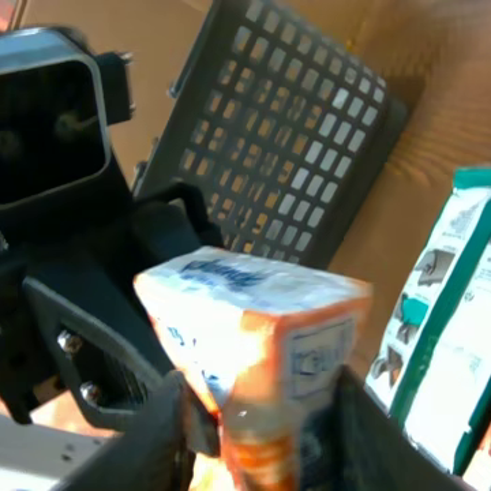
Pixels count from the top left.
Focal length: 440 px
How far must the fingertips go to be at the green pack near <479, 280> (centimeters)?
Answer: 28.8 cm
